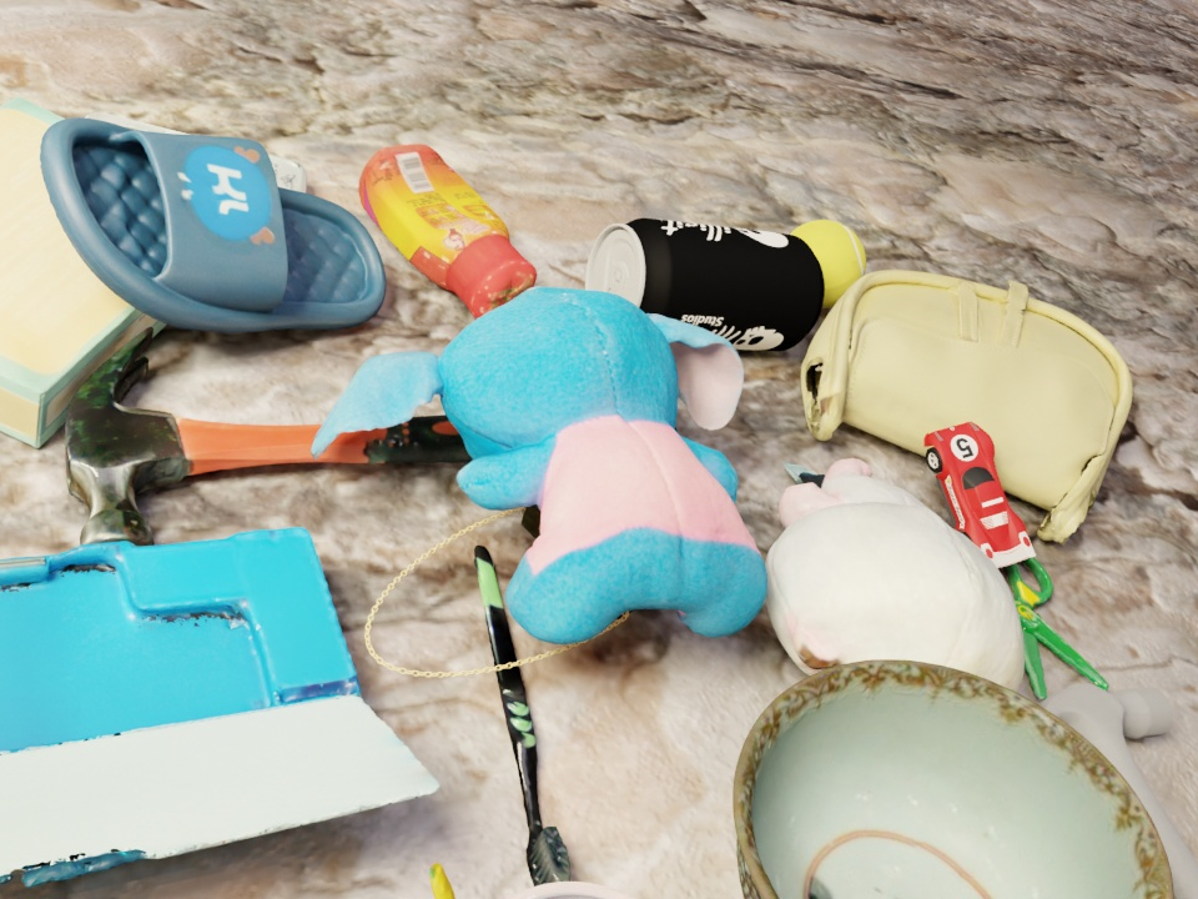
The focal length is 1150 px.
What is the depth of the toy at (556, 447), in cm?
54.0
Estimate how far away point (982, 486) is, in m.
0.68
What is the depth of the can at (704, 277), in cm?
75.7
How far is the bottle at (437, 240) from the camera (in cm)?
72.3
